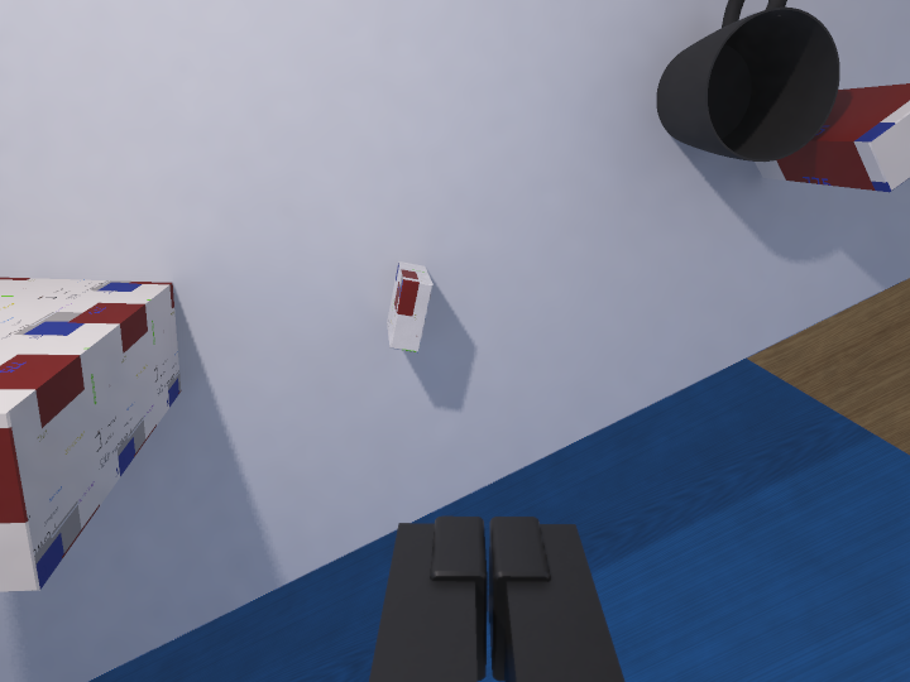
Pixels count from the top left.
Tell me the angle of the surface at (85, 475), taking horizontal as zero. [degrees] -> 90
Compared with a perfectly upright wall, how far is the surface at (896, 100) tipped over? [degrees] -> 0
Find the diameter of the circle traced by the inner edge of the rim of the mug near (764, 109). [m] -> 0.082
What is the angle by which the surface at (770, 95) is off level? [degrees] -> 83
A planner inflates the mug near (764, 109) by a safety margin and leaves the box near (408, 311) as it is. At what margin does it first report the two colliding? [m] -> 0.192
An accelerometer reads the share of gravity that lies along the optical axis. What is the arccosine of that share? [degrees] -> 20
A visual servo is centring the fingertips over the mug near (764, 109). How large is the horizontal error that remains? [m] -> 0.244
